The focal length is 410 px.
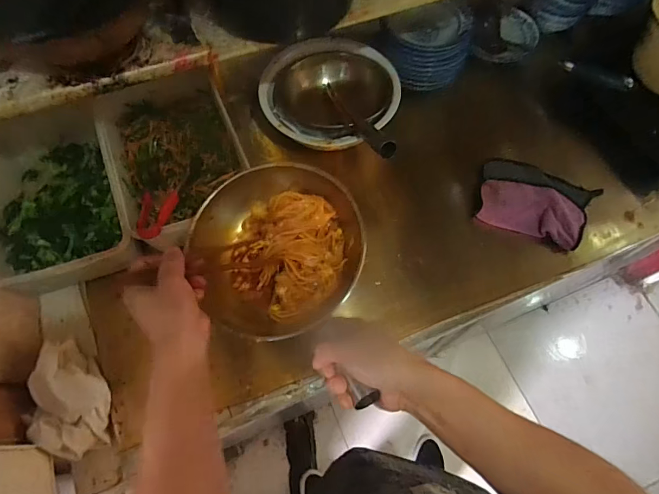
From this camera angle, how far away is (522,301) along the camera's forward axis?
1493 mm

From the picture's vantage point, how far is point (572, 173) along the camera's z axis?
0.966 meters

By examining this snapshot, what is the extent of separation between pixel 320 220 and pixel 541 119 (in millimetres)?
772

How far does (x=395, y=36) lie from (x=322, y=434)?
1195 millimetres

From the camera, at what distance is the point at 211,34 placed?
21.99 inches

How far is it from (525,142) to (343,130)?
0.552 m

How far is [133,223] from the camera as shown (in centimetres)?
63.8

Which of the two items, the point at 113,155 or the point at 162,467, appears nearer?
the point at 162,467

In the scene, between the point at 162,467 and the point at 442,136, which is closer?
the point at 162,467

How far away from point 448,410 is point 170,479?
243mm

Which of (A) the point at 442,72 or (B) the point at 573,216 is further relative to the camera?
(A) the point at 442,72

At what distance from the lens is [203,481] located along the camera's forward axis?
1.133 feet

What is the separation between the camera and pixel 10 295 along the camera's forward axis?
63.1cm

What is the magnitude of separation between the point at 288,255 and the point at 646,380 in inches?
61.98

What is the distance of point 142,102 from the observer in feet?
2.701

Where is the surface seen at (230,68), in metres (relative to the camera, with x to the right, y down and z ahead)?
(-0.185, -0.334, 0.762)

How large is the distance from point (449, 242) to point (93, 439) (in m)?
0.641

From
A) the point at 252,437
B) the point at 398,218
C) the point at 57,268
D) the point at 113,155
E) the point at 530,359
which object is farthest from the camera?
the point at 530,359

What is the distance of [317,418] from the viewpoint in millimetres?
1374

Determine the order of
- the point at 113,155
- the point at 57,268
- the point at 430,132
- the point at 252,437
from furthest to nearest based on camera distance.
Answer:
the point at 252,437
the point at 430,132
the point at 113,155
the point at 57,268

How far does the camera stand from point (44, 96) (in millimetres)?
503

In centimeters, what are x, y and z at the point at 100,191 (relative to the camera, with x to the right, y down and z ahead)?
(-40.6, -9.9, 72.1)

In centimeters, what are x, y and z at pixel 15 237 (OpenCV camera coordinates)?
(-49.7, -1.5, 64.3)
